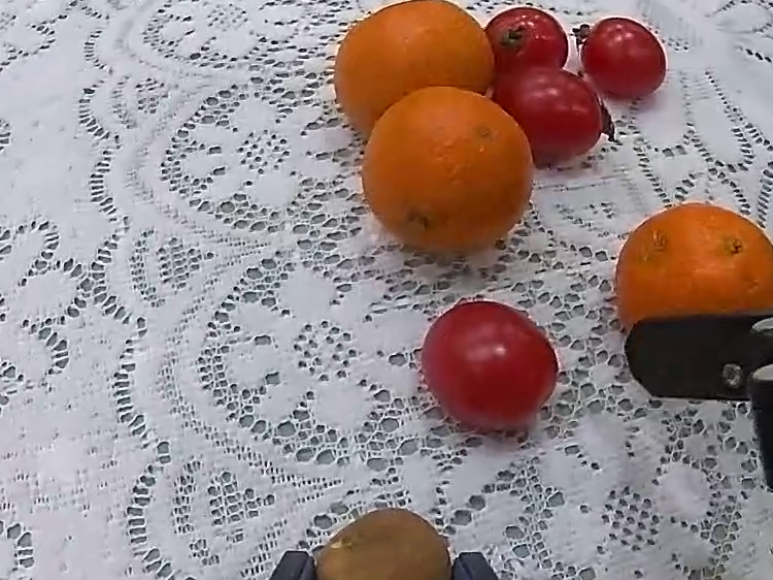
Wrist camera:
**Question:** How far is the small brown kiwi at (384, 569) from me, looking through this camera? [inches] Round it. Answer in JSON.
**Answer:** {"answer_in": 6}

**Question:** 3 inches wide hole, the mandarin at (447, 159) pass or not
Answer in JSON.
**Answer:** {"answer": true}

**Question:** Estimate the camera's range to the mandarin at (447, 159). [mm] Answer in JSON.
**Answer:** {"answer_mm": 182}

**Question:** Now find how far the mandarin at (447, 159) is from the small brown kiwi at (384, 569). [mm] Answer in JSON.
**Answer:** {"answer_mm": 99}

